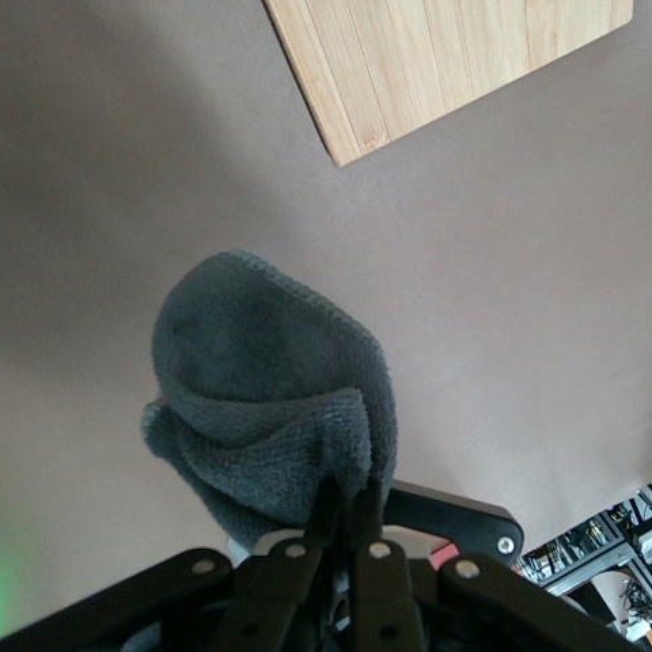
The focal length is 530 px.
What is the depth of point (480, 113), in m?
0.389
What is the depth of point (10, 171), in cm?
30.0
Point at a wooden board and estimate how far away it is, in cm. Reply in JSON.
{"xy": [383, 67], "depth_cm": 33.3}
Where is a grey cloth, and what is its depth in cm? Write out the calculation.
Position in the image: (275, 404)
Endpoints: (170, 294), (354, 492)
Size in the image = √((354 - 170)² + (492 - 294)²) = 270 px
Real size ≈ 8.8 cm
Distance = focal length · real size / size in the image = 530 · 8.8 / 270 = 17.3 cm
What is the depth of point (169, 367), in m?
0.167
